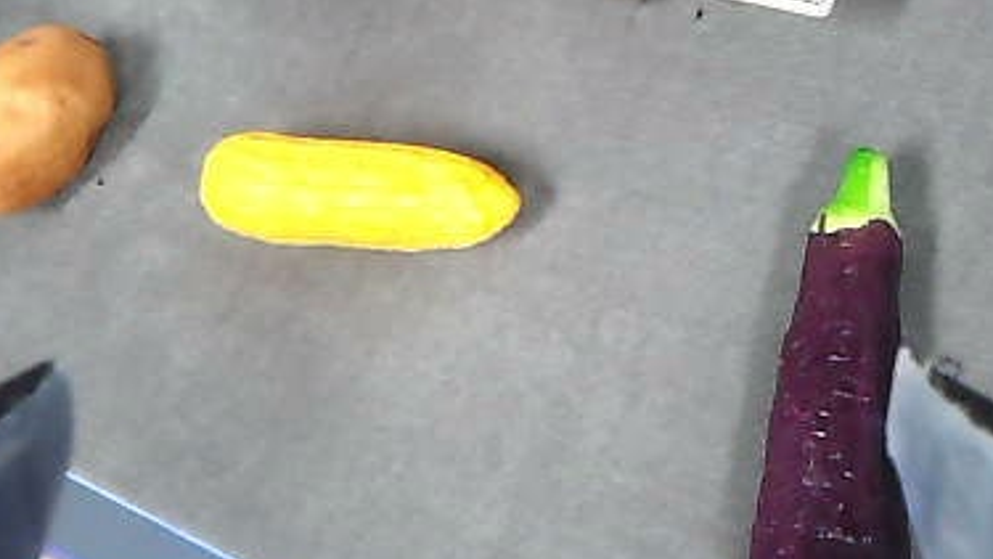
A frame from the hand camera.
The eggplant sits 9.8 inches from the gripper's fingertips.
